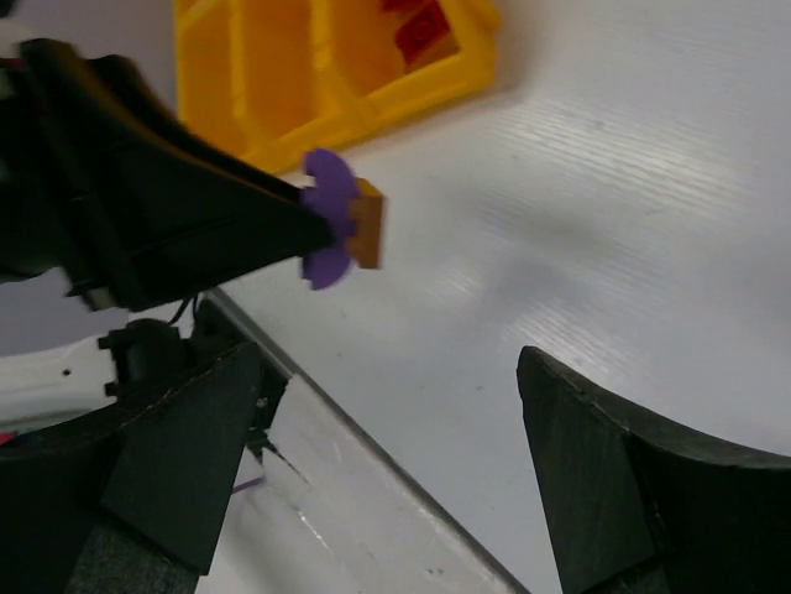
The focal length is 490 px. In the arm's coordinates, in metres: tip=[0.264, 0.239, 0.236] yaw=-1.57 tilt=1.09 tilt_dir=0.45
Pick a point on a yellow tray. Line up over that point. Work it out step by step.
Yellow tray: pixel (284, 79)
Where the gripper would land: (619, 334)
Error right in the picture ≈ -0.304 m
Error up in the picture ≈ 0.252 m
Picture right, in the arm's axes = (cos(yaw), sin(yaw)) = (cos(-1.57), sin(-1.57)) = (0.001, -1.000)
Picture up, in the arm's axes = (-sin(yaw), cos(yaw)) = (1.000, 0.001)
Move = error right × picture right + error up × picture up = -0.304 × (0.001, -1.000) + 0.252 × (1.000, 0.001) = (0.252, 0.304) m
Target = tip + move = (0.264, 0.239) + (0.252, 0.304) = (0.516, 0.543) m
Distance to move = √(0.252² + 0.304²) = 0.395 m
Already lined up (within 0.02 m)? 0.395 ≥ 0.02, so no
